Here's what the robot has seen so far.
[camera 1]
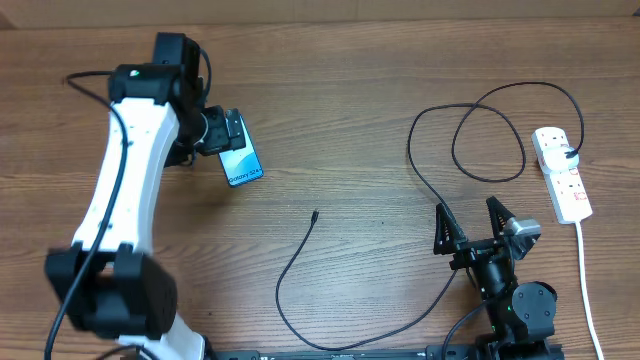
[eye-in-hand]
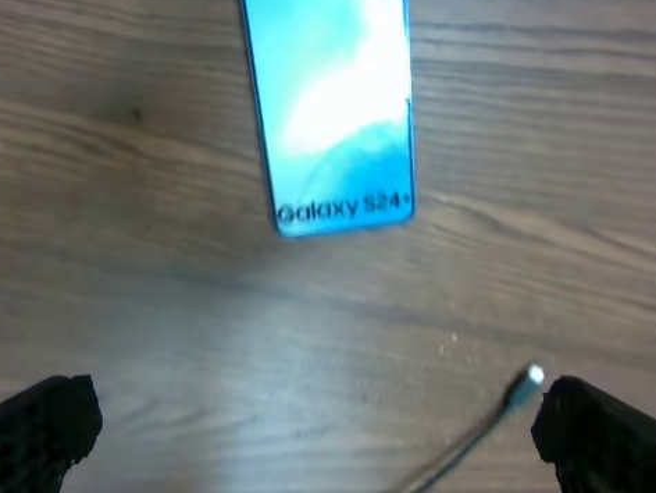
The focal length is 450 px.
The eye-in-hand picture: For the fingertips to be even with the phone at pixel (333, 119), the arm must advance 15.4 cm.
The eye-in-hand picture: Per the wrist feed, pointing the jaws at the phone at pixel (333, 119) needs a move up.
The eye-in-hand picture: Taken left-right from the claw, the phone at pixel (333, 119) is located 1.7 cm to the right.
